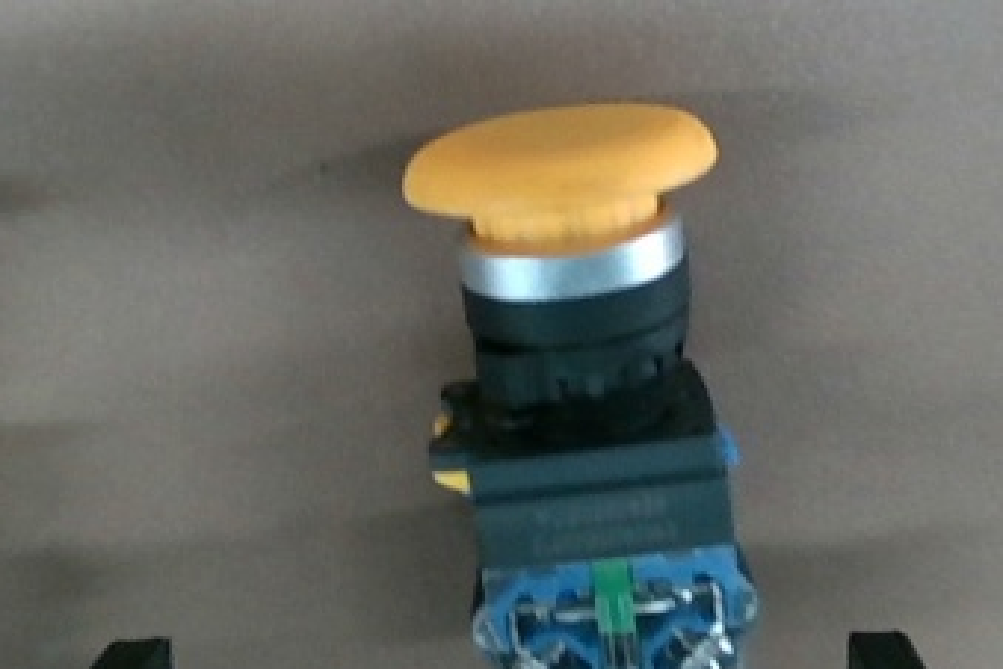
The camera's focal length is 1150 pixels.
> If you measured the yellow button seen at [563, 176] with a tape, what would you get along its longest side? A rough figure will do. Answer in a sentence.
Judging from the image, the yellow button seen at [563, 176] is about 0.04 m long.
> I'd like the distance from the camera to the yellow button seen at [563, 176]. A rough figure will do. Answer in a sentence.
From where the picture was taken, the yellow button seen at [563, 176] is about 0.14 m away.
